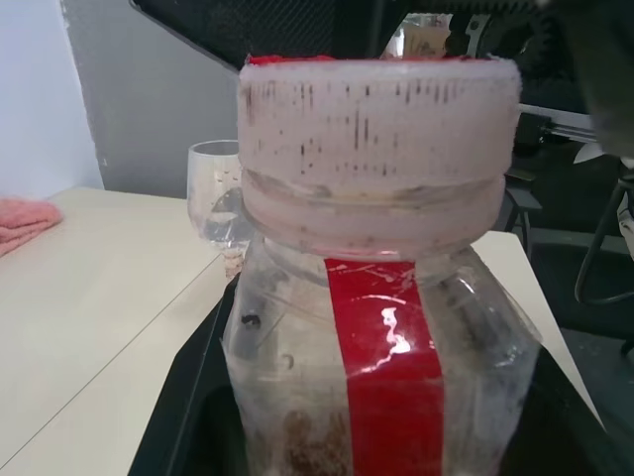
range to the spot at pixel column 86, row 118	0.744 m
more distant of the spot at pixel column 81, row 367 / the spot at pixel column 79, row 173	the spot at pixel column 79, row 173
distance from camera to the spot at pixel column 120, row 332	0.371 m
the spot at pixel column 120, row 332 to the spot at pixel column 192, row 343 dist	0.352 m
depth difference (the spot at pixel column 102, row 122 farther than the spot at pixel column 192, row 343)	0.670 m
distance camera to the spot at pixel column 25, row 429	0.278 m
